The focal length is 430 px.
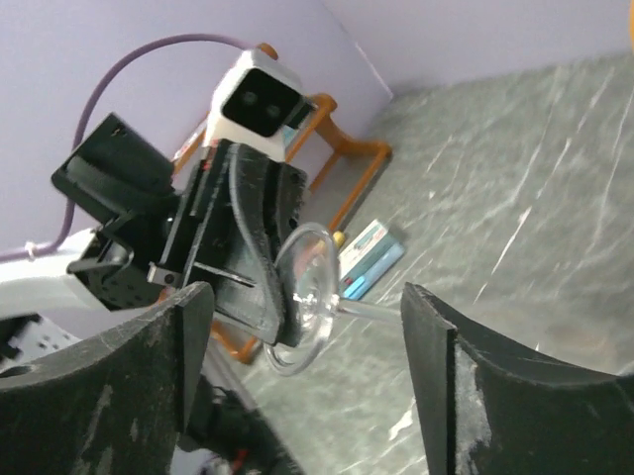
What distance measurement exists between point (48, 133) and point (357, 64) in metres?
0.65

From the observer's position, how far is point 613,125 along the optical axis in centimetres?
51.8

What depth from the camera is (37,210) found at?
750 millimetres

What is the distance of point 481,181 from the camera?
626 mm

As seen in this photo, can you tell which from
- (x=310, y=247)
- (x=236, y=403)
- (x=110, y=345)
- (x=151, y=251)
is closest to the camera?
(x=110, y=345)

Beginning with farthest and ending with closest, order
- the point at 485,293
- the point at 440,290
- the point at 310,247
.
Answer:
the point at 440,290 > the point at 485,293 > the point at 310,247

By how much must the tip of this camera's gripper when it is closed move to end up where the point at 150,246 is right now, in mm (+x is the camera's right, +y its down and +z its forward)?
(-129, -11, 193)

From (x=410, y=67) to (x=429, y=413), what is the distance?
923 mm

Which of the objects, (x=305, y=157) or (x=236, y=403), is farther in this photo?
(x=305, y=157)

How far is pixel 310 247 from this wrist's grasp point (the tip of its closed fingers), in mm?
62

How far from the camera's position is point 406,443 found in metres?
0.47

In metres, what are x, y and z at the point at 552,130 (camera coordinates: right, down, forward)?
(0.327, -0.149, 0.586)

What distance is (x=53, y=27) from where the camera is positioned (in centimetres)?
71.6

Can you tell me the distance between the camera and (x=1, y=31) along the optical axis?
0.69m

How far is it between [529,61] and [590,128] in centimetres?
22.0

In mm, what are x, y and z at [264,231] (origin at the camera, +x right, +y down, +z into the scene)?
(-29, -4, 239)

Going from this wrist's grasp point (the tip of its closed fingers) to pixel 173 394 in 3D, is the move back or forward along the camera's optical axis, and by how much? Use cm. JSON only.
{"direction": "back", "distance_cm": 4.3}

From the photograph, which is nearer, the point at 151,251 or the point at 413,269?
the point at 151,251

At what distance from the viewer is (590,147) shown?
52.2cm

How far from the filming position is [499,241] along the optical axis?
0.54m

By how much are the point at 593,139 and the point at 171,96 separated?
0.70 meters

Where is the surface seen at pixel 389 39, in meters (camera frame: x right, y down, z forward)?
(0.151, -0.410, 0.879)

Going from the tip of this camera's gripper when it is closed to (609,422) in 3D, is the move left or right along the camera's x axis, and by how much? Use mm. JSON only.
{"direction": "right", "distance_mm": 34}

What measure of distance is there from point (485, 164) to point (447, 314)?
59.7 centimetres

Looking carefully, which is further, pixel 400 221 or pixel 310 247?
pixel 400 221

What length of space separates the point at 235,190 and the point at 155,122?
64.5 centimetres

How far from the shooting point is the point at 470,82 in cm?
80.7
